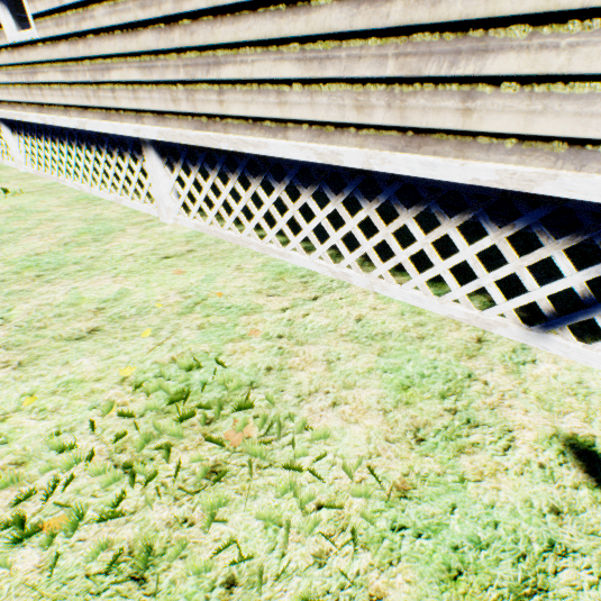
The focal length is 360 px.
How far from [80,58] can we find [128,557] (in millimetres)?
5010

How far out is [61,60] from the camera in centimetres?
448

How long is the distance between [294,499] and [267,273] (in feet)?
6.87

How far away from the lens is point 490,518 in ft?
4.54

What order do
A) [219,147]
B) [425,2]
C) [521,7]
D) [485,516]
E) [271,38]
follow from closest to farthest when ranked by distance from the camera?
[485,516]
[521,7]
[425,2]
[271,38]
[219,147]

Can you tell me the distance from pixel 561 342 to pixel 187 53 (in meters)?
3.59

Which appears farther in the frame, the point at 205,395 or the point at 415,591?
the point at 205,395

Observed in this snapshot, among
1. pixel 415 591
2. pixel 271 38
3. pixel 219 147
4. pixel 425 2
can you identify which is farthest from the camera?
pixel 219 147

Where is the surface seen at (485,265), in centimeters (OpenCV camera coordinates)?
(173, -32, 324)

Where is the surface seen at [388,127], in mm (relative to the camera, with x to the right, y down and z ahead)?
(554, -1083, 2197)

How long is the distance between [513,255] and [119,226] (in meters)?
4.21

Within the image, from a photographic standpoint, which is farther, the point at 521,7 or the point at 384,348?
the point at 384,348

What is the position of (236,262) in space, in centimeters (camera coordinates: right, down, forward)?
(-60, -37, 346)

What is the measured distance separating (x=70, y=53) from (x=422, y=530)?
18.7 feet

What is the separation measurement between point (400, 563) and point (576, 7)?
235cm

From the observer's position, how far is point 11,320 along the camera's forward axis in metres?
2.73

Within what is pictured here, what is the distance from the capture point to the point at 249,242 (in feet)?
12.1

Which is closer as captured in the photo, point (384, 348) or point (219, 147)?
point (384, 348)

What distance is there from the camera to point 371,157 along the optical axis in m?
2.24

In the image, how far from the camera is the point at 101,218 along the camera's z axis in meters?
4.70

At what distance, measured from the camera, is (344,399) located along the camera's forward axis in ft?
6.37

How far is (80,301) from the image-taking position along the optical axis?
2931 millimetres

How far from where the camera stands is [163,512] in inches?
58.4
